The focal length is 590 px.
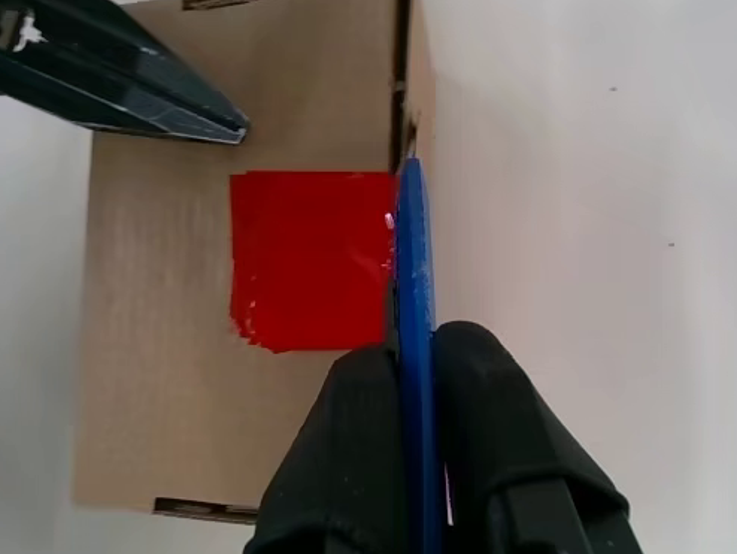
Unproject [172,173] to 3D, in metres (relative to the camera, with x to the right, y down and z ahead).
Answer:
(-0.049, -0.026, 0.150)

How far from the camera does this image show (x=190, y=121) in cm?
14.3

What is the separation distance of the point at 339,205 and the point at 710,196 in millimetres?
139

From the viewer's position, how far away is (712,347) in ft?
0.637

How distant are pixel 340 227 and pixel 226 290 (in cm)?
3.2

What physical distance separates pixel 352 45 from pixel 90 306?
0.094 meters

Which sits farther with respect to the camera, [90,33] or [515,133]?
[515,133]

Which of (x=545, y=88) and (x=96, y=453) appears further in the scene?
(x=545, y=88)

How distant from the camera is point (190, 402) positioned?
0.144 meters

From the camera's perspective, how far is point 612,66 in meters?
0.214

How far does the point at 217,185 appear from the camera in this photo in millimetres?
147

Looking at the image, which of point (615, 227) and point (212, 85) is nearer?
point (212, 85)

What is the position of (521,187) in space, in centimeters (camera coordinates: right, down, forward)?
(5.6, -3.3, 21.5)

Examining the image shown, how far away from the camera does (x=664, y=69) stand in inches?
8.26

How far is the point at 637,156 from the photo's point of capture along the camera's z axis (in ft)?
0.682

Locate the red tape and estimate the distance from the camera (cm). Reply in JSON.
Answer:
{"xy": [312, 259], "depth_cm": 13.9}

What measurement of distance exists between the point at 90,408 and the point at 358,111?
0.331 ft

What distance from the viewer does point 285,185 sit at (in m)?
0.143
